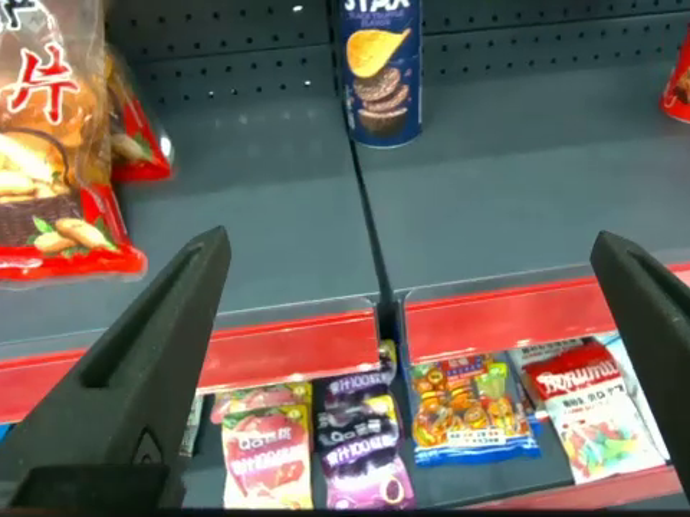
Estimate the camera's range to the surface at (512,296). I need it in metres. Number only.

0.284

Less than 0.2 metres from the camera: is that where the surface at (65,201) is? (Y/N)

N

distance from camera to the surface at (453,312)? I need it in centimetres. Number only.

28.6

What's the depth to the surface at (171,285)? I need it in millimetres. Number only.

107

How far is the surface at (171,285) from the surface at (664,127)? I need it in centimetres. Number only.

46.2

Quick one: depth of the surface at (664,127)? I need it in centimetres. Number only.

40.7

